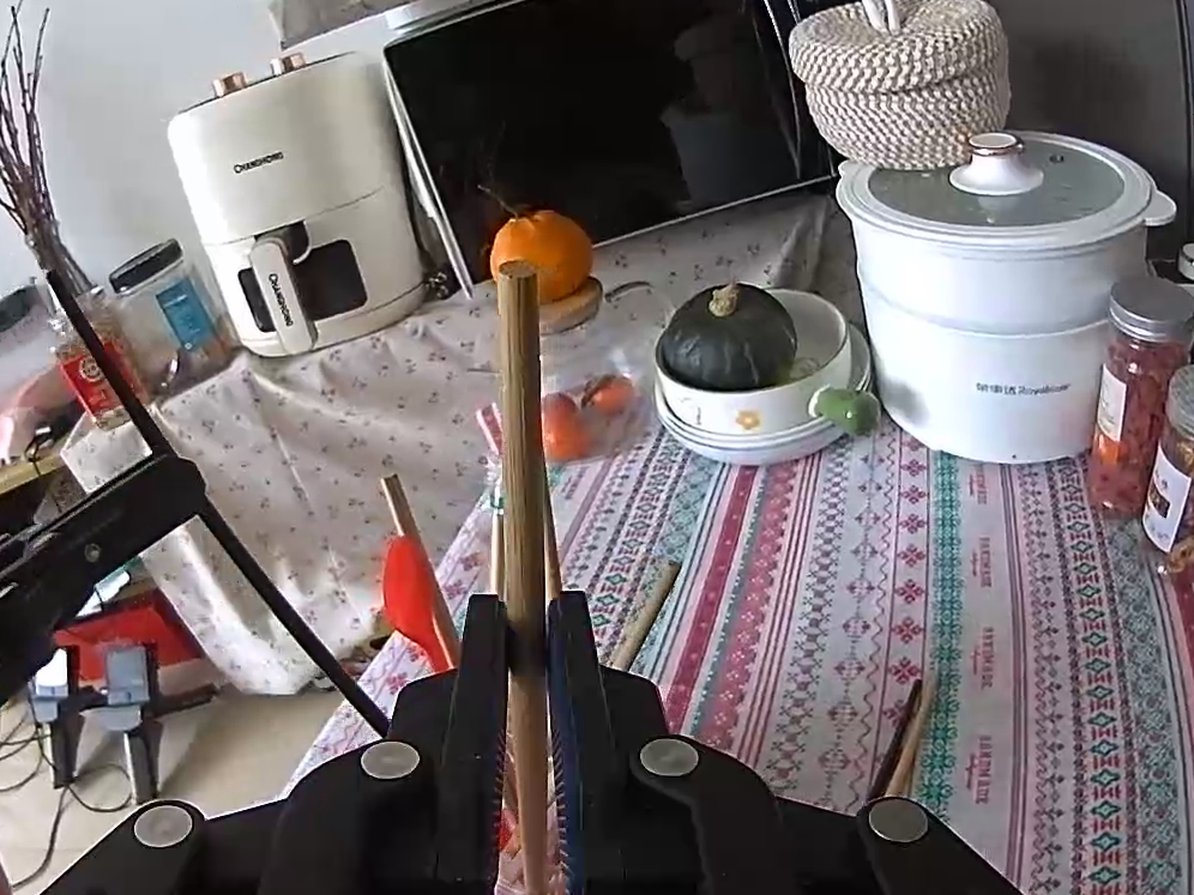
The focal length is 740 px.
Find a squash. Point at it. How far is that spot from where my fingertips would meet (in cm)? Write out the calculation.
Where the fingertips would meet: pixel (538, 631), depth ≈ 12.9 cm
Squash: pixel (729, 338), depth ≈ 51.3 cm
Forward = object depth - fingertip depth = 51.3 - 12.9 = 38.4 cm
Right of the fingertips ≈ 14.0 cm
Down from the fingertips ≈ -10.0 cm
Total distance = sqrt(forward^2 + right^2 + down^2) = sqrt(38.4^2 + 14.0^2 + (-10.0)^2) = 42.1 cm
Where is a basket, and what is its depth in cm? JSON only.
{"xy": [902, 79], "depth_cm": 39.4}
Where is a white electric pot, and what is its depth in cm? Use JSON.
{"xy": [989, 268], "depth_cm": 35.9}
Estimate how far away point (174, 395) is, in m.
0.772
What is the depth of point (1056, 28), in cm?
50.3
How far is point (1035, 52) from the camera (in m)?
0.553
